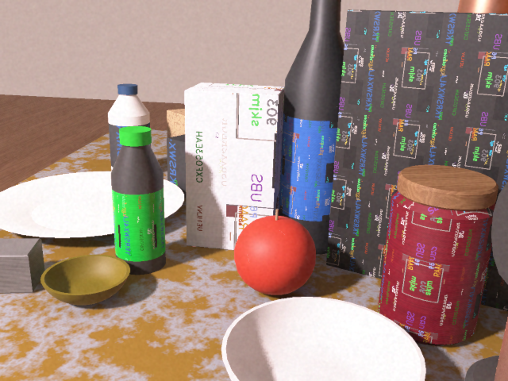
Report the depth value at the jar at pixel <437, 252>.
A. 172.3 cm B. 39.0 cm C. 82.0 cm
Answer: B.
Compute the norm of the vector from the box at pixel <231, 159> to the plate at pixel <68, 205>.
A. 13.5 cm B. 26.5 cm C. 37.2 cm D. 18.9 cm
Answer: B.
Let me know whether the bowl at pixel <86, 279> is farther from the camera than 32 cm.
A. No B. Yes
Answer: B.
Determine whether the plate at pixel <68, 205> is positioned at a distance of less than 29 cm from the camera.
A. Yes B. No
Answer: B.
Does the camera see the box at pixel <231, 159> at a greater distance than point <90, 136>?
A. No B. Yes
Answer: A.
